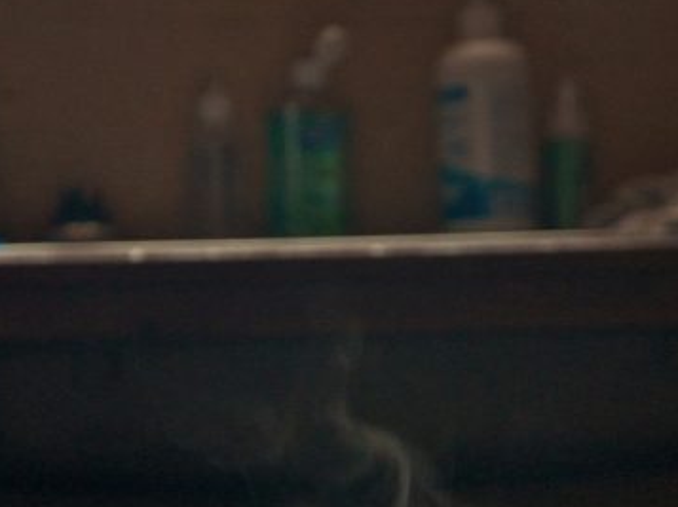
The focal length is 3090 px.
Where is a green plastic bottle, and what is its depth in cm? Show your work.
Location: (310, 149)
Edge pixels: (302, 236), (323, 29)
Span in pixels = sqrt((323 - 302)^2 + (236 - 29)^2) = 208 px
Actual span: about 17.0 cm
Depth = focal length * actual span / span in pixels = 3090 * 17.0 / 208 = 252.5 cm
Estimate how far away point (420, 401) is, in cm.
211.9
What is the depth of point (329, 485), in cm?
214.8
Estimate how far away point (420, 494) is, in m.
2.16
